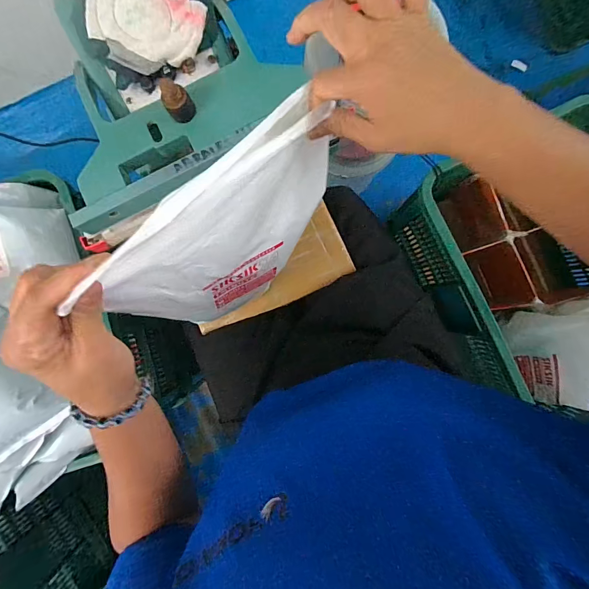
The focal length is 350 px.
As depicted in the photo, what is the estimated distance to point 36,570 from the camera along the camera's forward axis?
2.367 feet

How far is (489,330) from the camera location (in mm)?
579

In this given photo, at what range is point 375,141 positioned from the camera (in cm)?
26.5

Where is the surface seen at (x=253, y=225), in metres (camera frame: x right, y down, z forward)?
(-0.037, -0.062, 0.315)

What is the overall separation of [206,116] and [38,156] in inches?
43.11

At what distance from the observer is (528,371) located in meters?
0.698

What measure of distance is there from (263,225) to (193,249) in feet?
0.257

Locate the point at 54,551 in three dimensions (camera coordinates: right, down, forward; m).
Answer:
(-0.537, 0.575, 0.776)

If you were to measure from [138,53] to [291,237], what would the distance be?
0.296 m

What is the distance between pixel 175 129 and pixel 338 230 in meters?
0.298

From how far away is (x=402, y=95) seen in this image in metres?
0.242

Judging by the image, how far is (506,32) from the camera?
1.235 m

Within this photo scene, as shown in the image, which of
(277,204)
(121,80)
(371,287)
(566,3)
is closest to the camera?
(277,204)

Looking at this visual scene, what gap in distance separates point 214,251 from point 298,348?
268 mm

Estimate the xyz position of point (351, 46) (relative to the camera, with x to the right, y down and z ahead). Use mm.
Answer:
(39, -168, 235)

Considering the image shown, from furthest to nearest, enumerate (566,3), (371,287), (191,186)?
(566,3), (371,287), (191,186)

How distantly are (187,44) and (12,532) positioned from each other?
3.162ft

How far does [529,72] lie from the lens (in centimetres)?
120.6

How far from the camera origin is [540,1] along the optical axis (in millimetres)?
1120

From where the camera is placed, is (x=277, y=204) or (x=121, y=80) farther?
(x=121, y=80)

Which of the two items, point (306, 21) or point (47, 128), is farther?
point (47, 128)

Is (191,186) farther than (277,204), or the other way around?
(277,204)

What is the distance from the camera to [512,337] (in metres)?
0.723
